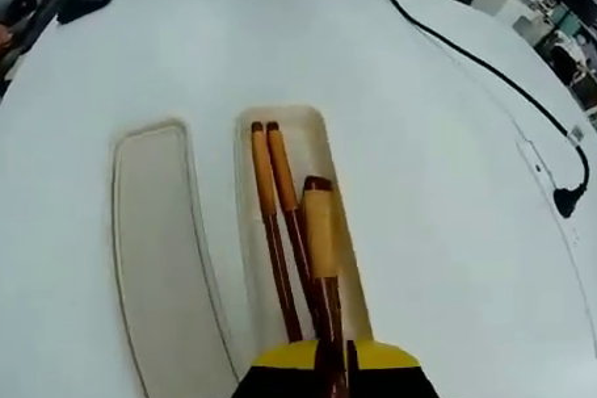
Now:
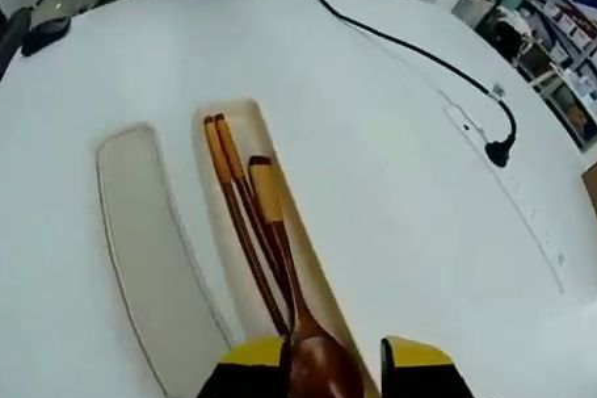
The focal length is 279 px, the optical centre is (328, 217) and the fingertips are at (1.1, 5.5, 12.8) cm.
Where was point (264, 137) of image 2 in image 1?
[324, 155]
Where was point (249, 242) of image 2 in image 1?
[287, 283]
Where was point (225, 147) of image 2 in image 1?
[275, 163]
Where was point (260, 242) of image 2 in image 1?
[304, 292]
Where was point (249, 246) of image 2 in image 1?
[286, 287]
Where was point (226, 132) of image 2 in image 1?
[279, 145]
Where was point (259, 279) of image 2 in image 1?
[289, 320]
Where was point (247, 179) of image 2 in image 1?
[298, 204]
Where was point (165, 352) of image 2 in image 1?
[162, 378]
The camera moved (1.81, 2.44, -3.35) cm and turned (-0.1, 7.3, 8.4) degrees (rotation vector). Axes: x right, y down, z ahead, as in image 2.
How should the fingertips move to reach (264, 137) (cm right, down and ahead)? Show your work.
Match in image 1: (324, 155)
Lens distortion: too large to triangulate
Estimated depth: about 19.0 cm
Right of the camera: about -4.6 cm
Down from the camera: about -5.7 cm
From the fingertips = (right, down, depth) - fingertips = (-4.6, -5.7, 19.0) - (1.1, 5.5, 12.8) = (-5.7, -11.2, 6.2) cm
Between the fingers? no
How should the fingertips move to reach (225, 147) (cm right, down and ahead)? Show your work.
Match in image 1: (275, 163)
Lens distortion: too large to triangulate
Estimated depth: about 18.5 cm
Right of the camera: about -7.4 cm
Down from the camera: about -5.0 cm
From the fingertips = (right, down, depth) - fingertips = (-7.4, -5.0, 18.5) - (1.1, 5.5, 12.8) = (-8.5, -10.5, 5.7) cm
Between the fingers? no
